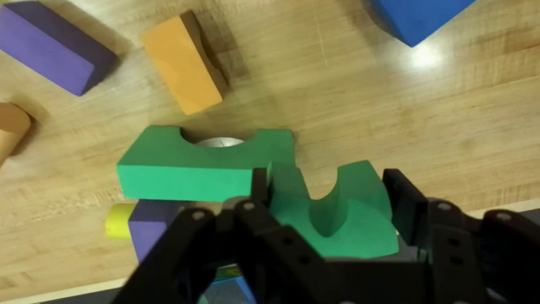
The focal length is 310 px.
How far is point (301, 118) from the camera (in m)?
0.319
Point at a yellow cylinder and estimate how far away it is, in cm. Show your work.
Location: (117, 228)
Endpoints: (116, 238), (121, 203)
Size in the image = √((121 − 116)² + (238 − 203)²) = 35 px
Physical size ≈ 3.6 cm
Depth = focal length × physical size / size in the image = 310 × 3.6 / 35 = 31.9 cm
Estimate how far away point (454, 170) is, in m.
0.349
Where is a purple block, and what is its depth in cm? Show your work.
Location: (42, 40)
Endpoints: (35, 71), (66, 20)
Size in the image = √((66 − 35)² + (71 − 20)²) = 60 px
Physical size ≈ 5.1 cm
Depth = focal length × physical size / size in the image = 310 × 5.1 / 60 = 26.4 cm
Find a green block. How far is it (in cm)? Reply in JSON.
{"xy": [342, 222], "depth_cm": 14.6}
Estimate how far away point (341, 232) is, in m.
0.145
